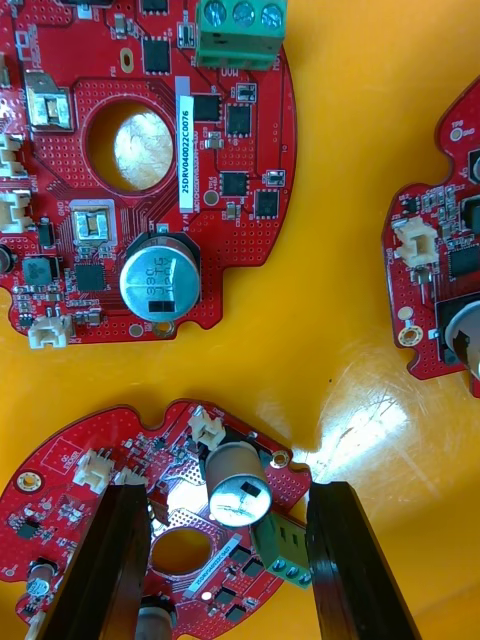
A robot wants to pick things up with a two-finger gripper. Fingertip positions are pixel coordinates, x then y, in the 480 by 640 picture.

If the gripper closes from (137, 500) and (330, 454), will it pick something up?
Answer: Yes

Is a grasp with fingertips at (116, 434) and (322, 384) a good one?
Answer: No

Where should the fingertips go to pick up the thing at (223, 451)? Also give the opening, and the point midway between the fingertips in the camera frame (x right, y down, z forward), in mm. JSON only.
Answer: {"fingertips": [[162, 477], [298, 439]], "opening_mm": 38, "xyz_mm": [0, 40, 107]}

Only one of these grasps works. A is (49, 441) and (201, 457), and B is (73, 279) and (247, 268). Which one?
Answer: B

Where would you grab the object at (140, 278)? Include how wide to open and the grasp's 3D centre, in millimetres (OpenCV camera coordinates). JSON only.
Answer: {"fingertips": [[74, 255], [243, 291]], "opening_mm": 39, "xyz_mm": [-16, -8, 90]}

